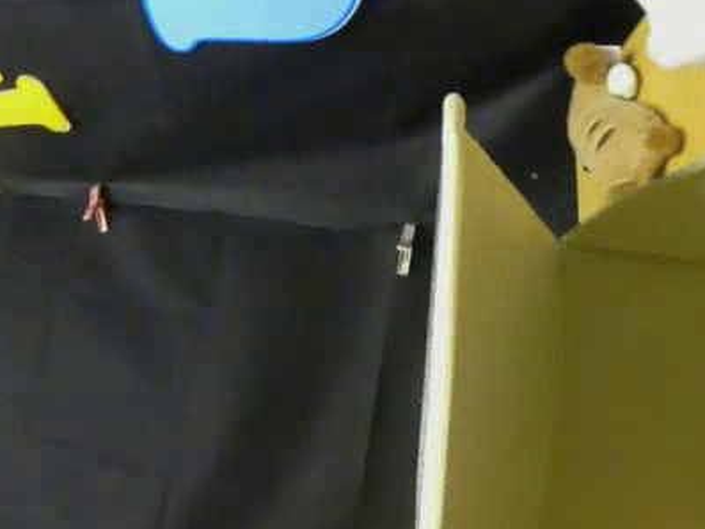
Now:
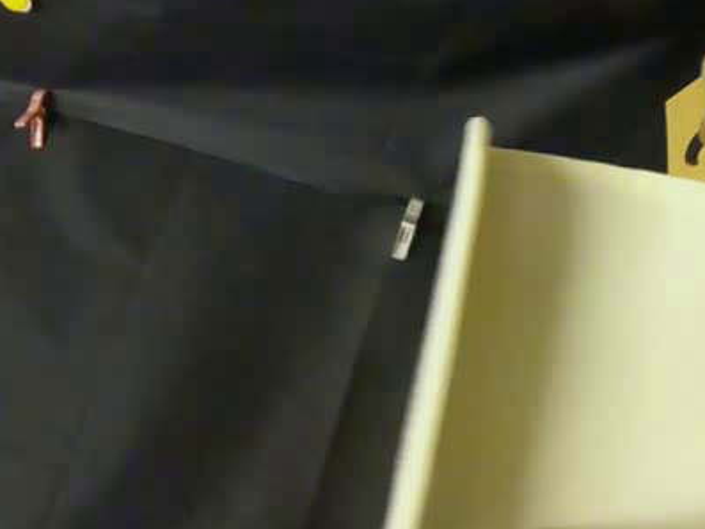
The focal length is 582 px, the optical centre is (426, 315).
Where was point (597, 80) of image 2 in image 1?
[529, 100]
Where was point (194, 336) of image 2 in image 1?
[257, 359]
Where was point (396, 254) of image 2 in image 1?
[401, 272]
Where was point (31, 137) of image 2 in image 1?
[97, 225]
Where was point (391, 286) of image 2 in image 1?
[400, 299]
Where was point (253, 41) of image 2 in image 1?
[248, 129]
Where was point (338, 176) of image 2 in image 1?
[344, 217]
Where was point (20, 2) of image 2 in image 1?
[61, 125]
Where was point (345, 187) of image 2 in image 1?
[352, 224]
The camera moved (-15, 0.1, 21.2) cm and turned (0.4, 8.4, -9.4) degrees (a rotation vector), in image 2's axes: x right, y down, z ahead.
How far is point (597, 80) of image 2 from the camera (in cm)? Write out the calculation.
In image 1: (529, 100)
Lens distortion: too large to triangulate
Depth ≈ 68.5 cm
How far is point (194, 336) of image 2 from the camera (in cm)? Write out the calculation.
In image 1: (257, 359)
Lens distortion: too large to triangulate
Depth ≈ 82.7 cm
